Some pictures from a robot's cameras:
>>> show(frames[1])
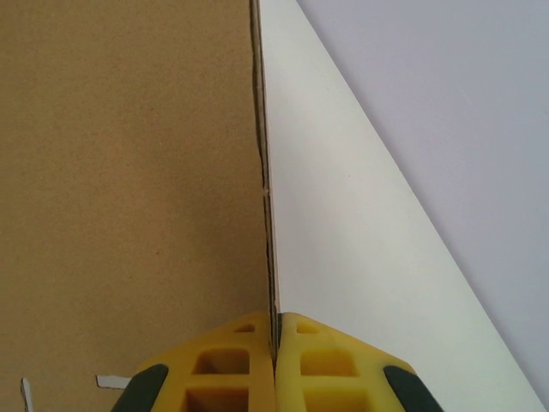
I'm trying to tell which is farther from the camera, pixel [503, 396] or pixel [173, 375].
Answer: Pixel [503, 396].
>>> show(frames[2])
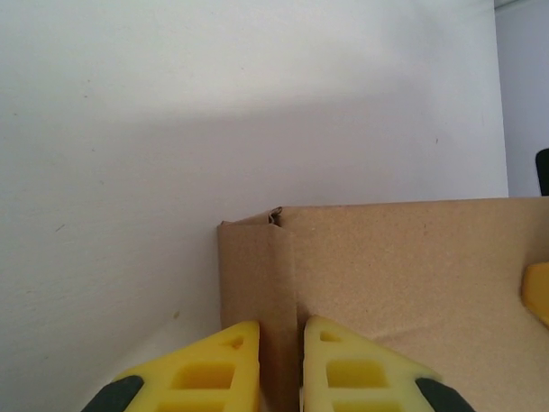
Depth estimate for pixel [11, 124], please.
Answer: Approx. 7.6 cm.
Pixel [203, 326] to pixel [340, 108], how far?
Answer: Approx. 12.5 cm.
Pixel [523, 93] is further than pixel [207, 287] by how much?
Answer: Approx. 48.0 cm.
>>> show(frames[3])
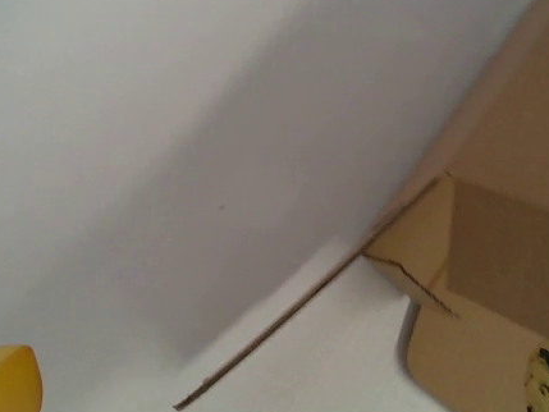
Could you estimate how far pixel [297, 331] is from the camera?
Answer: Approx. 22.9 cm.
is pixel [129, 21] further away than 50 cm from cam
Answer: No.
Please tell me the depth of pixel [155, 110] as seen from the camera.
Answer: Approx. 24.3 cm.
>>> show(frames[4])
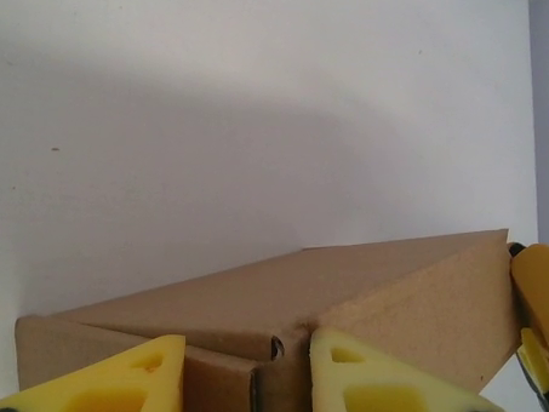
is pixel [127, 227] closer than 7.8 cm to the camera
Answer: No.
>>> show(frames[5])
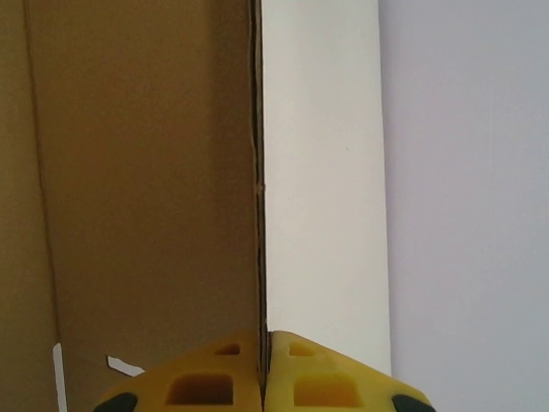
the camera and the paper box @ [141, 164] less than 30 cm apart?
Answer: Yes.
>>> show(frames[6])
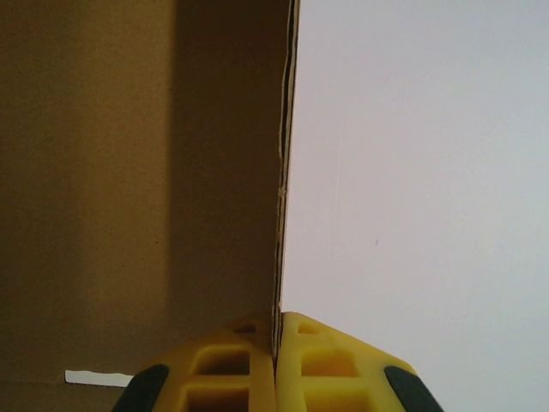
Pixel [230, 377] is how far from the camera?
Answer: Approx. 6.1 cm.
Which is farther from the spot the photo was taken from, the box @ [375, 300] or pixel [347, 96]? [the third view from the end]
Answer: Pixel [347, 96].
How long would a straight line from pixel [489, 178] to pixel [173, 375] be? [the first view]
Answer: Approx. 43.2 cm.
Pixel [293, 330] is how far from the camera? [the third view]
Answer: Approx. 22.9 cm.
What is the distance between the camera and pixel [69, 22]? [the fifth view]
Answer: Approx. 13.6 cm.
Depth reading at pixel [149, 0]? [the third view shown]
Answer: Approx. 25.5 cm.
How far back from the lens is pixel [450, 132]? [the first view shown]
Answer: Approx. 40.9 cm.
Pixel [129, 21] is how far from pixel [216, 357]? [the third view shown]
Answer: Approx. 17.0 cm.
